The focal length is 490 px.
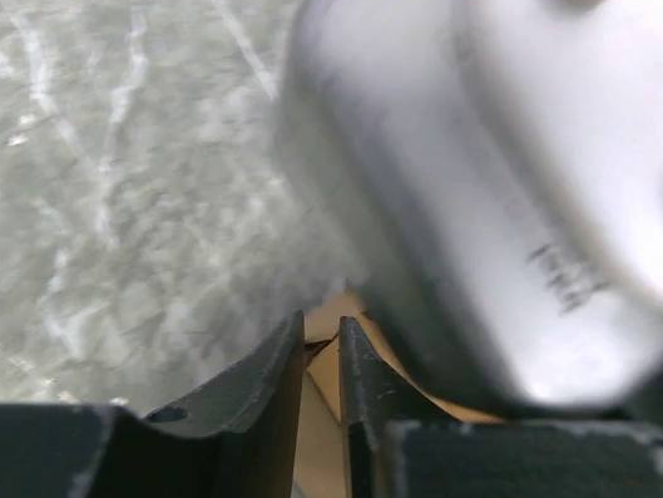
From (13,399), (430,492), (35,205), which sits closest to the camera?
(430,492)

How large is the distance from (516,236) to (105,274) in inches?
8.21

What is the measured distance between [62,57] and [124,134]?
0.05 metres

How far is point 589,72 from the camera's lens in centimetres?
3.5

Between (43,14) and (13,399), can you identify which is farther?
(43,14)

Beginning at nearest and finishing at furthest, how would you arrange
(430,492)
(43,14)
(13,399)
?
(430,492)
(13,399)
(43,14)

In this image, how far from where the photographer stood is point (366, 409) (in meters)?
0.08

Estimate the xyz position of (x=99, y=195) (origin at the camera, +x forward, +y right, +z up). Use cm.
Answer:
(22.1, -10.4, 2.4)

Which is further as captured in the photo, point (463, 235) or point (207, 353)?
point (207, 353)

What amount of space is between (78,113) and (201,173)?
0.06 metres

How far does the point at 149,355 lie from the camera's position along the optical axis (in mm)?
210

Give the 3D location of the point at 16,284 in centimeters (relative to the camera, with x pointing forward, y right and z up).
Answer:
(19.8, -12.7, -1.4)

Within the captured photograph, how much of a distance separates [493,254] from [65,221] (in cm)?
21.7

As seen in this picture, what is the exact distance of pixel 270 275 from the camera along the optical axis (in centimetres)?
24.3

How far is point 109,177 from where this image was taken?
22.5 centimetres

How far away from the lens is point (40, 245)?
0.20m

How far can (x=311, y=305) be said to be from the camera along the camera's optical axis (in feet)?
0.81

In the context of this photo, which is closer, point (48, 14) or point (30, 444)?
point (30, 444)

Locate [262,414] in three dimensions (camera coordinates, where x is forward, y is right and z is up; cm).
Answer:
(7.5, -1.1, -2.6)

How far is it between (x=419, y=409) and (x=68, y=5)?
25.9 cm

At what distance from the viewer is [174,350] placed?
0.21 meters

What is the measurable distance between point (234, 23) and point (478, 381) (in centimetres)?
28.1

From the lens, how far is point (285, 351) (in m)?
0.11
